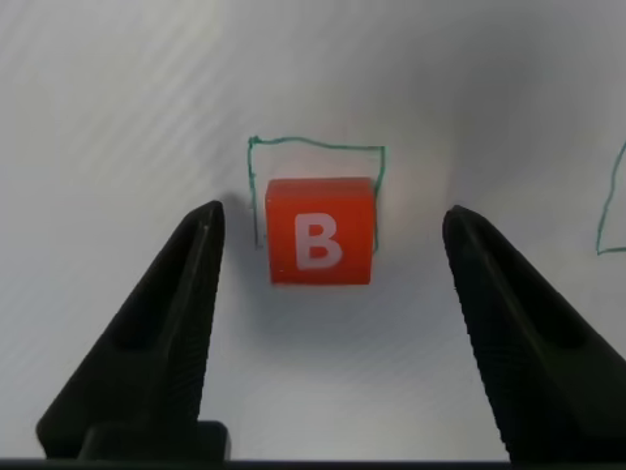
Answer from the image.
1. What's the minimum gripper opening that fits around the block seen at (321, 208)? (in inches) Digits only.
1.2
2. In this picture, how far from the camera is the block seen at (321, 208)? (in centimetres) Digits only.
11.7
